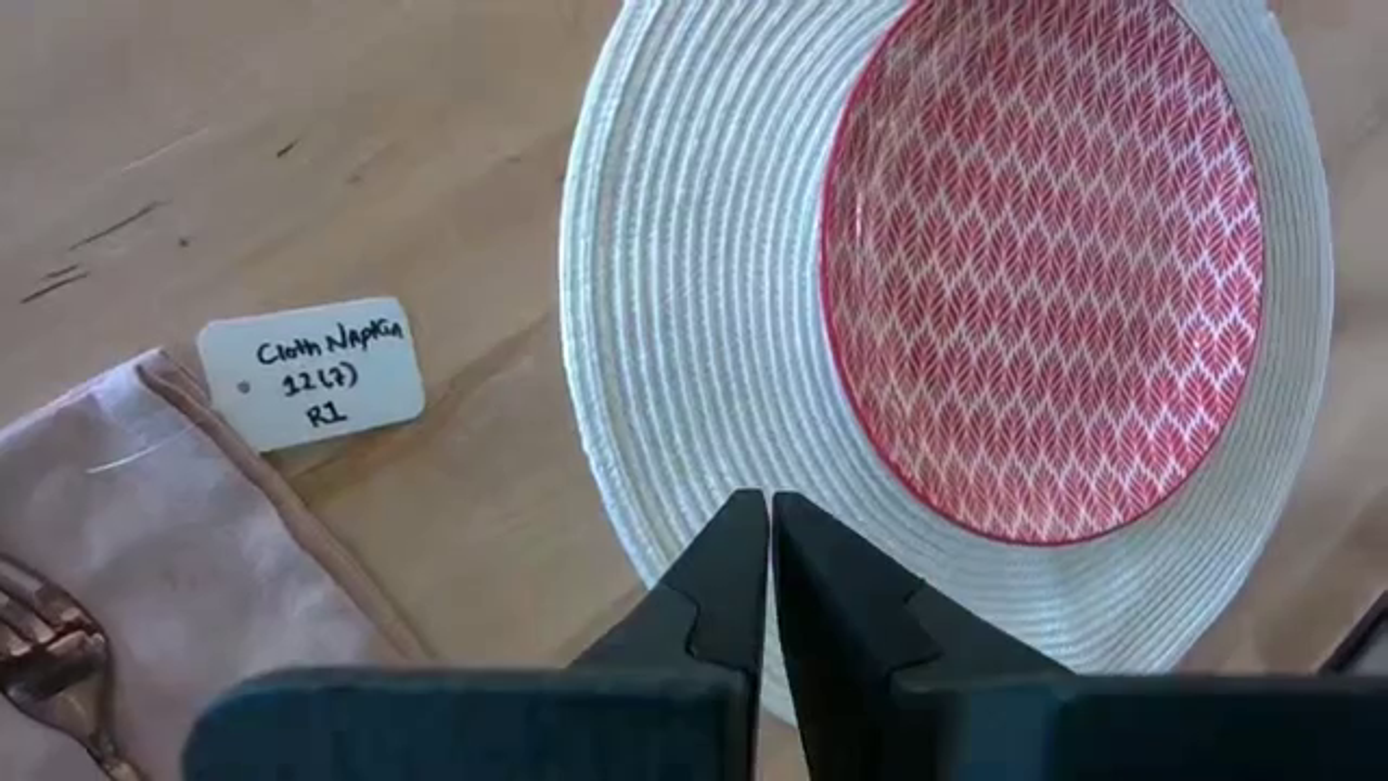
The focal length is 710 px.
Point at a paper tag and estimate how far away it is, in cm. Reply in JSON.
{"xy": [311, 369], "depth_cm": 19.3}
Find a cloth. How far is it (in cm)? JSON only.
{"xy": [152, 517], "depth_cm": 18.1}
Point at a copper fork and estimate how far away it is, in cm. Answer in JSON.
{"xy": [55, 649], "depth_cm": 17.7}
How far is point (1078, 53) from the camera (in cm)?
26.6
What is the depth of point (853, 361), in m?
0.232
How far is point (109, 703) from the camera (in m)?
0.182
